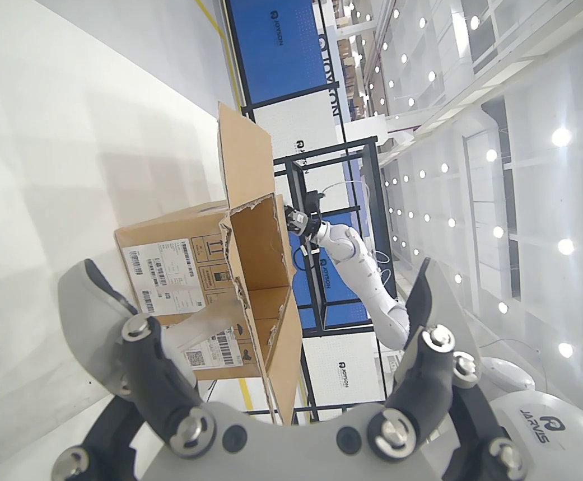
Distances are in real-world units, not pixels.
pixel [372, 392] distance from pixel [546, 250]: 3.13 m
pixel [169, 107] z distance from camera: 0.52 m
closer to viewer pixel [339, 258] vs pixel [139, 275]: Pixel [139, 275]
